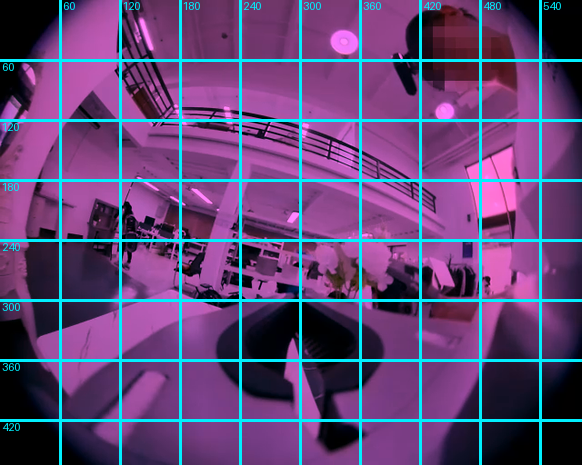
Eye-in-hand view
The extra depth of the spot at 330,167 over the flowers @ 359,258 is 208 centimetres.
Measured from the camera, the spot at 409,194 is 313 centimetres away.
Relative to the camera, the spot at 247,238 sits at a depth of 210 centimetres.
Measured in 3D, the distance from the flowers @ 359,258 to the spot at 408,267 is 13 centimetres.
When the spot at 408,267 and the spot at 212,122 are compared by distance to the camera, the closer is the spot at 408,267.
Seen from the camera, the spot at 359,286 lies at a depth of 20 centimetres.
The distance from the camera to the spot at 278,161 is 215 centimetres.
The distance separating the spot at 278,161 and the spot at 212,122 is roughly 189 centimetres.
